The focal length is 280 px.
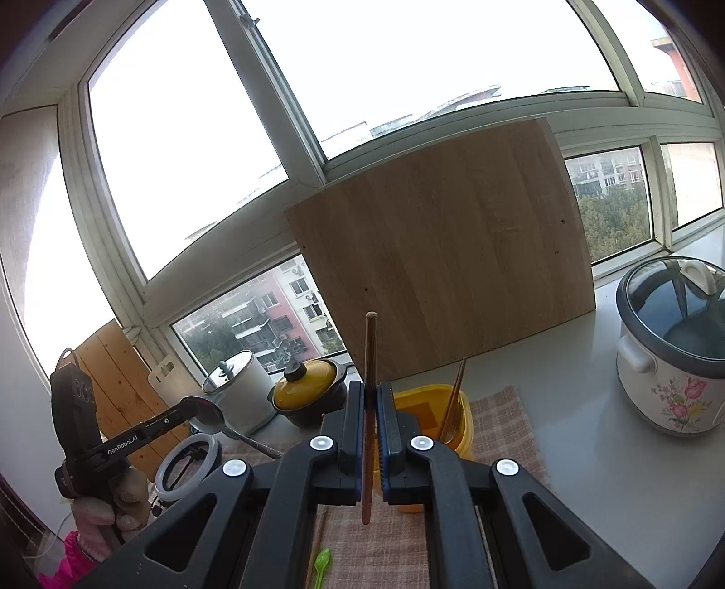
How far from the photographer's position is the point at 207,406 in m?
0.239

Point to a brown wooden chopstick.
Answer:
[369,363]

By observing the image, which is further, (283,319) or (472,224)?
(283,319)

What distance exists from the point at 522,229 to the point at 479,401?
1.037 ft

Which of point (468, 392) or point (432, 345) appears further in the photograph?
point (432, 345)

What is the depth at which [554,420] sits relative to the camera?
1.051ft

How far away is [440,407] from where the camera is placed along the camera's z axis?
1.065 feet

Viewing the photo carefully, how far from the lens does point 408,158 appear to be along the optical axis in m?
0.427

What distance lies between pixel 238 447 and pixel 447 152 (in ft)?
2.547

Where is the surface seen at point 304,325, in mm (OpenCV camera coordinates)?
(-161, 27, 729)

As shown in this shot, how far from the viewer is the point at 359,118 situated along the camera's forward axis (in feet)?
1.583

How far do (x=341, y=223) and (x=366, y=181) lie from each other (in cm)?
9.1

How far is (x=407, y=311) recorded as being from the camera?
527 mm

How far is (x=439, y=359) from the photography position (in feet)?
1.815

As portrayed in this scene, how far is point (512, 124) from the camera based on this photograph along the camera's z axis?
0.366m

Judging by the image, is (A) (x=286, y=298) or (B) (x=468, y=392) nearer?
(B) (x=468, y=392)

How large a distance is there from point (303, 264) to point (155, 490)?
720 mm

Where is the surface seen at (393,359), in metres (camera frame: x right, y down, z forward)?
(0.058, 0.091, 0.570)
